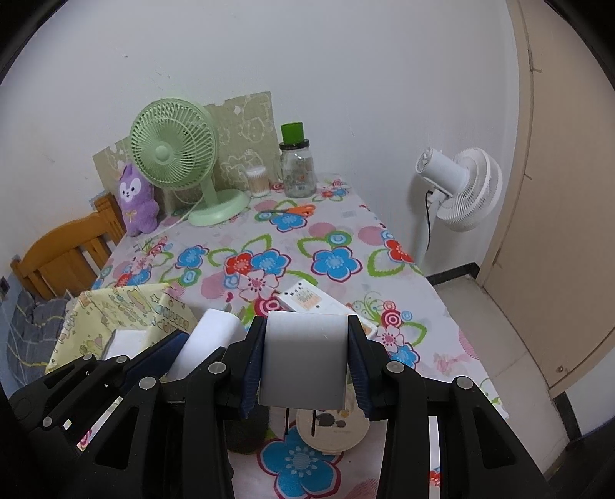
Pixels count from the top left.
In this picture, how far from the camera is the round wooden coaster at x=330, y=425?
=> Approx. 191 millimetres
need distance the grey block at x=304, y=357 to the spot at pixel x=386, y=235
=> Approx. 370 millimetres
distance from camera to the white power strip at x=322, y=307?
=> Approx. 266 millimetres
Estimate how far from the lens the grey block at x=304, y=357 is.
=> Approx. 100 millimetres
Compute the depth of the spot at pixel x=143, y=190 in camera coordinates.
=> Approx. 523 millimetres
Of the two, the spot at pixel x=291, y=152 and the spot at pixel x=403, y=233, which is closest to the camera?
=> The spot at pixel x=291, y=152
